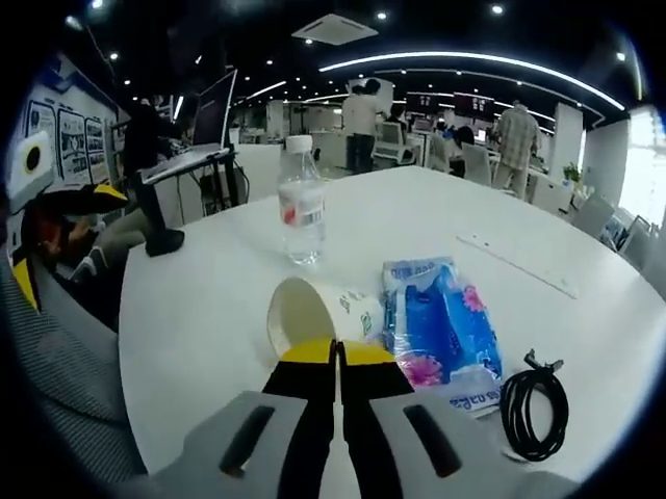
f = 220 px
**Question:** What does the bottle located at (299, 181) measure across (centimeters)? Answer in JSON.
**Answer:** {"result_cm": 5.6}

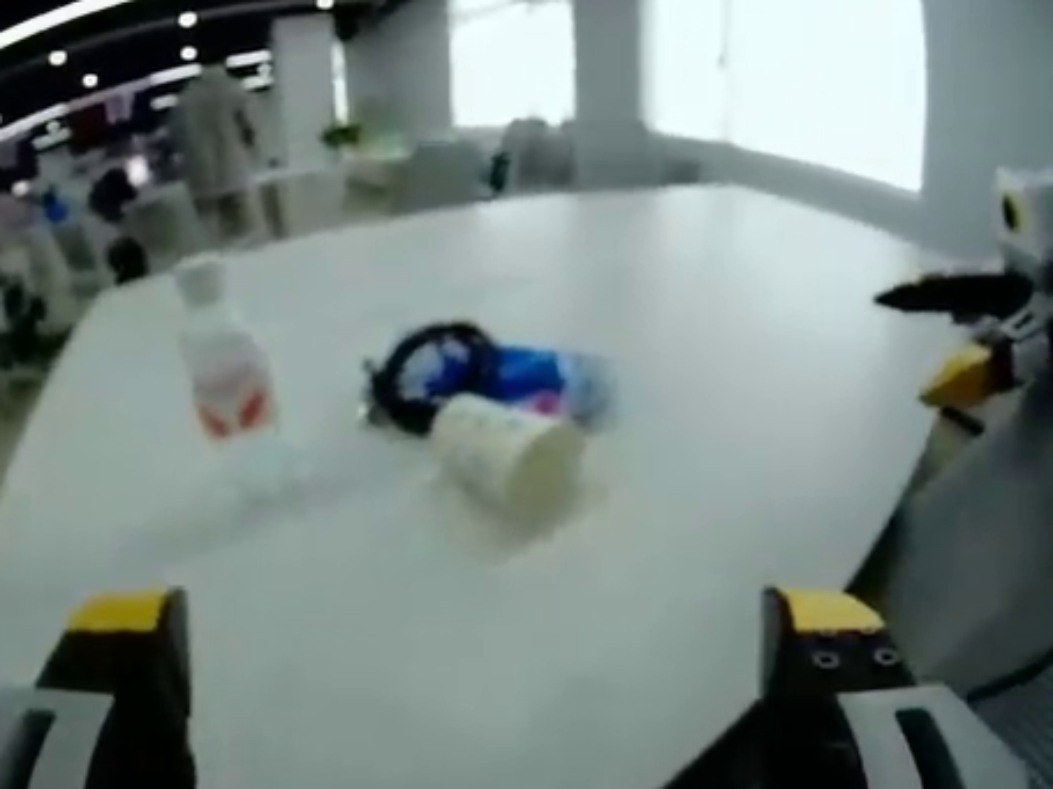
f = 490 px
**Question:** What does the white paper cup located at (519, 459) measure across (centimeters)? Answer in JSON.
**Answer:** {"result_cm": 6.1}

